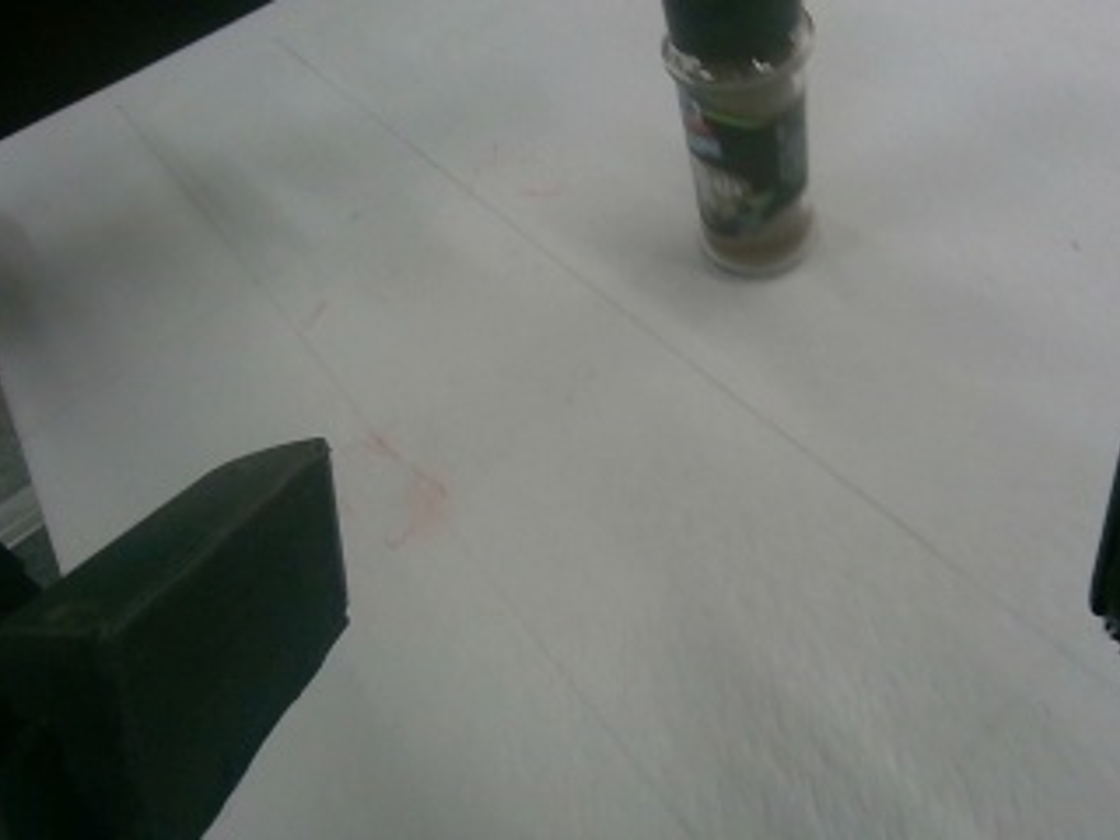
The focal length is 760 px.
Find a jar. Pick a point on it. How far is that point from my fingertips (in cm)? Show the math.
Where the fingertips would meet: at (706, 463), depth ≈ 11.2 cm
Jar: at (747, 148), depth ≈ 22.3 cm
Forward = object depth − fingertip depth = 22.3 − 11.2 = 11.1 cm
Right of the fingertips ≈ 2.1 cm
Down from the fingertips ≈ -8.6 cm
Total distance = √(forward² + right² + down²) = √(11.1² + 2.1² + (-8.6)²) = 14.2 cm
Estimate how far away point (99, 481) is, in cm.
27.2
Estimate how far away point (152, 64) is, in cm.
47.3
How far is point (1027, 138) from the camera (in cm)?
28.1
